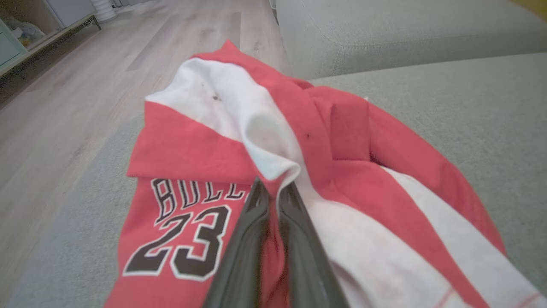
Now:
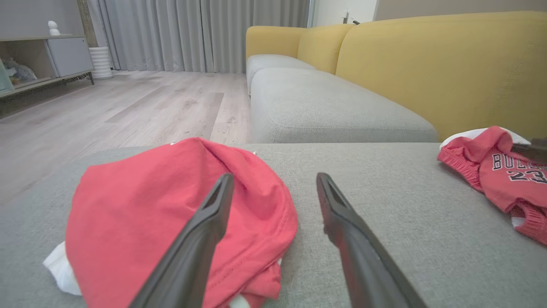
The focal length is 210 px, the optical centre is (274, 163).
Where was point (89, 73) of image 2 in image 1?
[92, 17]
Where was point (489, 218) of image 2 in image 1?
out of view
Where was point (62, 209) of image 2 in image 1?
[129, 209]
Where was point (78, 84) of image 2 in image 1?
[87, 32]
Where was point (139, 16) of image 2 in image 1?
out of view
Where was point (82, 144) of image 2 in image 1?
[113, 99]
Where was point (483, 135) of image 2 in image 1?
out of view
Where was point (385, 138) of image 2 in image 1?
[487, 47]
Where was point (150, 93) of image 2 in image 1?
[160, 28]
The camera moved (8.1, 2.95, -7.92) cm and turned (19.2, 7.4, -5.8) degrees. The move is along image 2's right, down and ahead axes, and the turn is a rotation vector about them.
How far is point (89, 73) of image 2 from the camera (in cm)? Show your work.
Match in image 1: (92, 17)
Lens distortion: too large to triangulate
Depth: about 216.7 cm
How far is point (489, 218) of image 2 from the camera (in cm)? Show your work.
Match in image 1: out of view, so can't triangulate
Depth: about 22.0 cm
